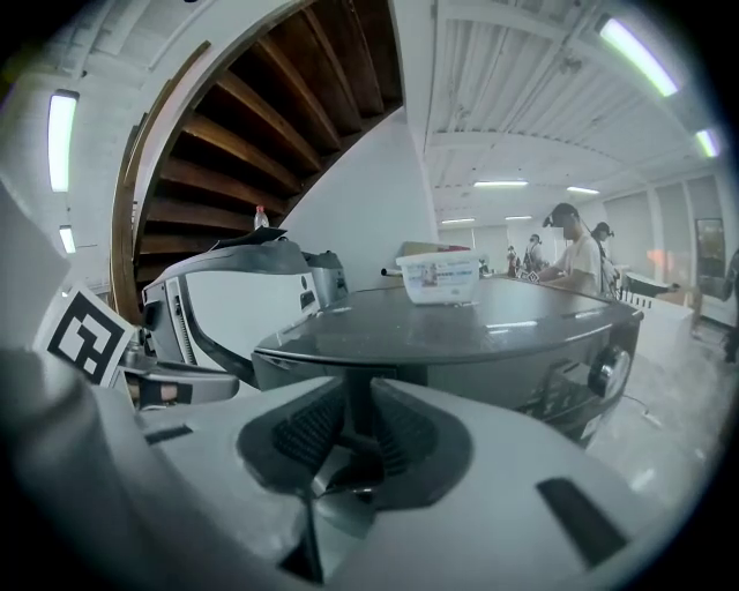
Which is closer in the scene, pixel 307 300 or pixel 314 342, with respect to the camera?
pixel 314 342

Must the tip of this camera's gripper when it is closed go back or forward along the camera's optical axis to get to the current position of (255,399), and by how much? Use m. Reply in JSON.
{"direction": "back", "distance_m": 0.043}

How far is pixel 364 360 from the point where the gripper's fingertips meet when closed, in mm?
62

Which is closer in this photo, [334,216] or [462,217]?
[334,216]

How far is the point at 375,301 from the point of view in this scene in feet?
1.456

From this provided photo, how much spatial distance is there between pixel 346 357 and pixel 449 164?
11.202ft

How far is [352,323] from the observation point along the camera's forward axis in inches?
11.29

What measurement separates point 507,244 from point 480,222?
1070 mm

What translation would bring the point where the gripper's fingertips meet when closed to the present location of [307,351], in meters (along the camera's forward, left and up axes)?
(0.093, 0.058, -0.015)

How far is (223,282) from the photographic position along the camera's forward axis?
38.0cm

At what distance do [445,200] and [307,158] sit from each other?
3.422 metres

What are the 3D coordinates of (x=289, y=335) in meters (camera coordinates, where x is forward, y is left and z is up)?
(0.266, 0.117, -0.064)

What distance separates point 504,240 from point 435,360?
5697 mm

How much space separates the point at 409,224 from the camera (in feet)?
4.793

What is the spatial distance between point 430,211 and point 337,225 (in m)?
0.864

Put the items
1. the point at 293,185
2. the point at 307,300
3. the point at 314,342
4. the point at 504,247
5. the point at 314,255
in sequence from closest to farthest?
1. the point at 314,342
2. the point at 307,300
3. the point at 314,255
4. the point at 293,185
5. the point at 504,247

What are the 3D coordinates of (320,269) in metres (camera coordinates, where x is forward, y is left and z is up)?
(1.057, 0.257, 0.161)

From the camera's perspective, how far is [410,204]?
1.425 meters

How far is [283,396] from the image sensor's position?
7.1cm

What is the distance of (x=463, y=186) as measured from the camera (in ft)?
9.568

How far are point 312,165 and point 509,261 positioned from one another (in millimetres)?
5030

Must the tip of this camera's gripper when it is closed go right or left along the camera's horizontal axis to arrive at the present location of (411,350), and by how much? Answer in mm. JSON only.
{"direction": "right", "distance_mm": 57}

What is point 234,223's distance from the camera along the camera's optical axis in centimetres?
118.2

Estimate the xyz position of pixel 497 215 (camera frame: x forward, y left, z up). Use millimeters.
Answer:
(3741, -3614, 2148)

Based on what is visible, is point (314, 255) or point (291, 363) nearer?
point (291, 363)

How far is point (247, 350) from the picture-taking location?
40.7 cm

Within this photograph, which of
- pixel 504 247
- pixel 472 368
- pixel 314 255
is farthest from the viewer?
pixel 504 247
